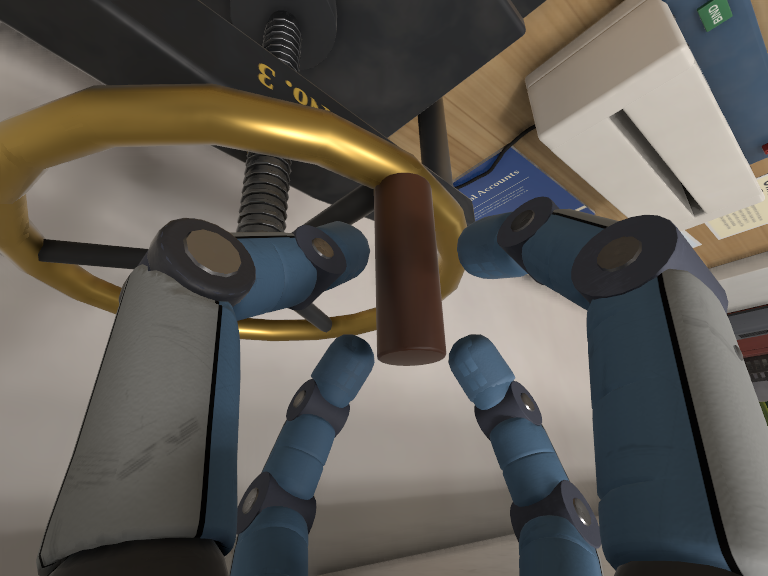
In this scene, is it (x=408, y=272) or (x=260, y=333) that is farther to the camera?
(x=260, y=333)

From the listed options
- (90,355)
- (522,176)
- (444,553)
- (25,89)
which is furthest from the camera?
(522,176)

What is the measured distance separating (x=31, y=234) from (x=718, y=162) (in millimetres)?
687

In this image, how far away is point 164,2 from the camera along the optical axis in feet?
0.68

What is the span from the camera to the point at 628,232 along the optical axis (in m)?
0.07

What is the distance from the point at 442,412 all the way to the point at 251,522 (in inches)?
24.94

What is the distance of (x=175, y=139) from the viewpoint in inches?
4.95

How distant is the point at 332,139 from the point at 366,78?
291mm

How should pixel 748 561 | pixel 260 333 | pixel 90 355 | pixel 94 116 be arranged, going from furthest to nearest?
pixel 90 355 > pixel 260 333 > pixel 94 116 > pixel 748 561

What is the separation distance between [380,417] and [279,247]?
56.9cm

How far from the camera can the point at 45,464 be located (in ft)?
1.18

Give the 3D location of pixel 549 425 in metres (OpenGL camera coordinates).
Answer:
(0.378, -0.314, -0.924)

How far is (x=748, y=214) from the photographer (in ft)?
2.71

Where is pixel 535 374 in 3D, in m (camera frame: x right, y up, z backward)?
(0.358, -0.204, -0.957)

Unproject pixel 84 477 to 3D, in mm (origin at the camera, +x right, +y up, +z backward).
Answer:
(-33, -21, -44)

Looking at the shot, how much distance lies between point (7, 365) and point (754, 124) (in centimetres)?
90.4

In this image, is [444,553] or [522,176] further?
[522,176]

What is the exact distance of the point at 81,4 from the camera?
0.602ft

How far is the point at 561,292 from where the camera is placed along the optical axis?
0.277ft

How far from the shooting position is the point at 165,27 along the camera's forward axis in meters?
0.20

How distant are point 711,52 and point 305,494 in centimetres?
59.7

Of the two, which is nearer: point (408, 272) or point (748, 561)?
point (748, 561)

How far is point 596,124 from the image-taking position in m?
0.45
